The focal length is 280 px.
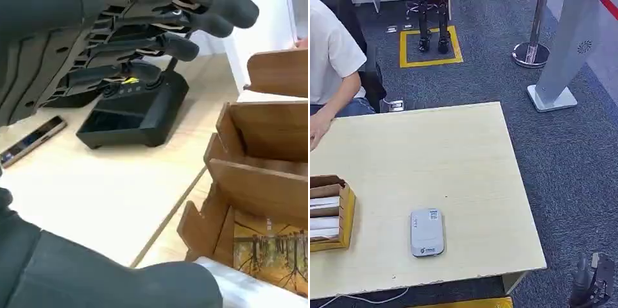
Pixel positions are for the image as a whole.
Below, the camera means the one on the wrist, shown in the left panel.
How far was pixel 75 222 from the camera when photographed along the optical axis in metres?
0.370

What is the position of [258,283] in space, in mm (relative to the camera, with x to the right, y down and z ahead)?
(62, 78, 159)

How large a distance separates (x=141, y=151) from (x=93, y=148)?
0.113 metres

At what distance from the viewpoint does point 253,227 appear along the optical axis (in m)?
0.190

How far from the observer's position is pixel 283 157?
19.3 centimetres

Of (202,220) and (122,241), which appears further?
(122,241)

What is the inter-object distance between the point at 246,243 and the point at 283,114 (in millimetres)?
91

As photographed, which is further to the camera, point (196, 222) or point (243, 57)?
point (243, 57)

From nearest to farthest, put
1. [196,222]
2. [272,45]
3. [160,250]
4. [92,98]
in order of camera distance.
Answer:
[196,222] → [160,250] → [272,45] → [92,98]

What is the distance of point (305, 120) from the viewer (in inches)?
6.32

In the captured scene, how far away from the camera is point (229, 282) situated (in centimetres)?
16.5

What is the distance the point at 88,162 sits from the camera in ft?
1.586

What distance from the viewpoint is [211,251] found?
20.1 centimetres

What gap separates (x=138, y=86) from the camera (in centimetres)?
47.3

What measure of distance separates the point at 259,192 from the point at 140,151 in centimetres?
28.3

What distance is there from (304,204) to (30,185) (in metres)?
0.467

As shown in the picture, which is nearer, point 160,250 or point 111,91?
point 160,250

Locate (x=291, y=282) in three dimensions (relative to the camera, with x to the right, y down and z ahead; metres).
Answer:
(0.084, 0.079, 0.161)

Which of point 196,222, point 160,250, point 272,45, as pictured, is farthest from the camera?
point 272,45

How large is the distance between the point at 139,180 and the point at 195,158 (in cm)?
8.1

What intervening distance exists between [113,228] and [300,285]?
0.713 feet

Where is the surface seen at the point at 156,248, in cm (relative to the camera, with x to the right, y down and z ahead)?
(0.3, 9.3, 27.7)

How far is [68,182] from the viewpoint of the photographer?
46.1cm
